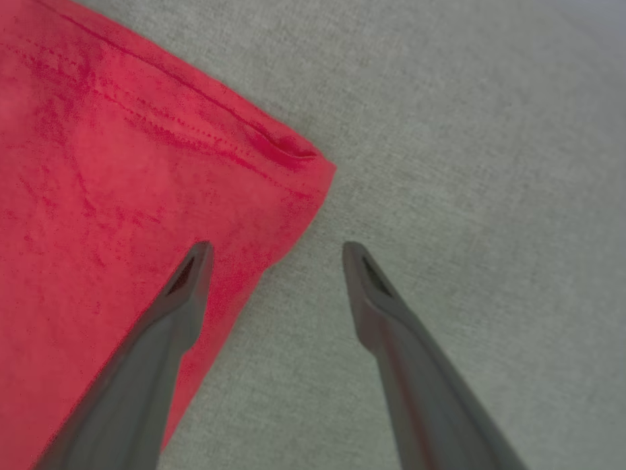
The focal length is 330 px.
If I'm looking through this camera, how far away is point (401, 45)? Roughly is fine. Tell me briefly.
About 13 cm.
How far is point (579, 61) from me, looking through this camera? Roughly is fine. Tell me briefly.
About 17 cm.
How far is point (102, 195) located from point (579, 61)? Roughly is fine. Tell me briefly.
Roughly 22 cm in a straight line.
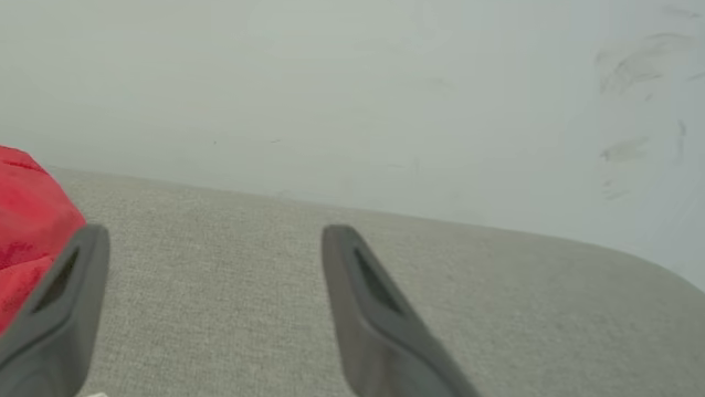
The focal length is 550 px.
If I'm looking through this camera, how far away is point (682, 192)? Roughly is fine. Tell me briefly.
About 69 cm.
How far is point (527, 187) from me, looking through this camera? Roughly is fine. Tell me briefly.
About 68 cm.
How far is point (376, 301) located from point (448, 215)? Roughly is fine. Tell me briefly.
Roughly 61 cm in a straight line.
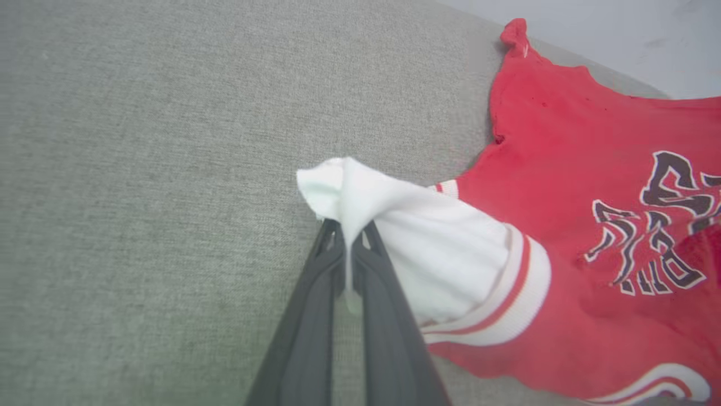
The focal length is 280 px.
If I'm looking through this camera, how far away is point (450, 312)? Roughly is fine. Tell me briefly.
About 10 cm.
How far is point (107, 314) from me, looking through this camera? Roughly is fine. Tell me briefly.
About 11 cm.
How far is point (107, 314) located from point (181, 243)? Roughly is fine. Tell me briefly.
Roughly 4 cm in a straight line.
